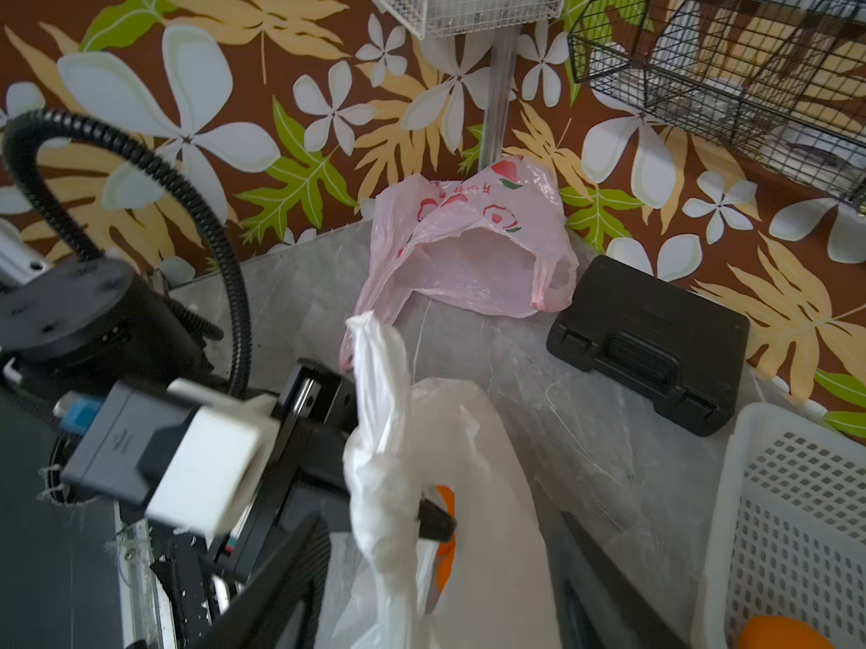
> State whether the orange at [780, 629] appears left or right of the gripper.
right
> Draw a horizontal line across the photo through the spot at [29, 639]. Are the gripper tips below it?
no
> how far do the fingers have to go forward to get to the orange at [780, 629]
approx. 11 cm
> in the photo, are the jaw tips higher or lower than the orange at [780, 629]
higher
